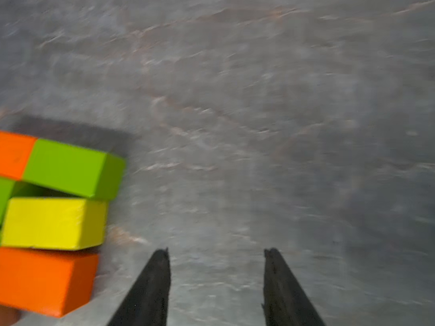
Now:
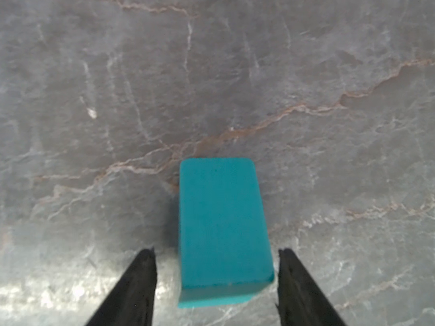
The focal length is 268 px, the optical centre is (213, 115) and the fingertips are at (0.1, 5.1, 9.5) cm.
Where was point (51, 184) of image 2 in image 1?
[383, 162]
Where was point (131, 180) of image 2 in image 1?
[430, 175]
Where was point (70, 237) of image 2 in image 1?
[389, 195]
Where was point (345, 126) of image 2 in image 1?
out of view
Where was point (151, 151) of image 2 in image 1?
out of view
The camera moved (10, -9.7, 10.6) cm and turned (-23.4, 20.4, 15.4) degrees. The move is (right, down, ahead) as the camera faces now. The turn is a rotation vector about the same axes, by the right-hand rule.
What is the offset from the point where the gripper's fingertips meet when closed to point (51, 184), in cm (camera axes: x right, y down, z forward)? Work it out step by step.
Same point in image 1: (383, 162)
Lens distortion: small
Without the rotation = (383, 162) rotated by (23.4, -20.4, -15.4) degrees = (265, 22)
Shift in x = 265 - 51 = 214 px
Pixels from centre = 265 - 213 = 52 px
Depth = (focal length × move right - pixels from centre × move ahead) / shift = (268 × 10 - 52 × 10.6) / 214 = (2680 - 551.2) / 214 = 2128.8 / 214 = 9.9 cm
Right of the camera ≈ -6.0 cm
Down from the camera ≈ 2.4 cm
Offset = (right, down, depth) - fingertips = (-6.0, 2.4, 9.9) - (0.1, 5.1, 9.5) = (-6.1, -2.7, 0.4) cm
Between the fingers? no
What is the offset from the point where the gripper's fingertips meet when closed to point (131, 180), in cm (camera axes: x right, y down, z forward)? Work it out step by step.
Same point in image 1: (430, 175)
Lens distortion: small
Without the rotation = (430, 175) rotated by (23.4, -20.4, -15.4) degrees = (300, 24)
Shift in x = 300 - 131 = 169 px
Pixels from centre = 300 - 213 = 87 px
Depth = (focal length × move right - pixels from centre × move ahead) / shift = (268 × 10 - 87 × 10.6) / 169 = (2680 - 922.2) / 169 = 1757.8 / 169 = 10.4 cm
Right of the camera = (x - centre x) × depth / focal length = (131 - 213) × 10.4 / 268 = -3.2 cm
Down from the camera = (y - centre y) × depth / focal length = (180 - 115) × 10.4 / 268 = 2.5 cm
Offset = (right, down, depth) - fingertips = (-3.2, 2.5, 10.4) - (0.1, 5.1, 9.5) = (-3.3, -2.6, 0.9) cm
Between the fingers? no
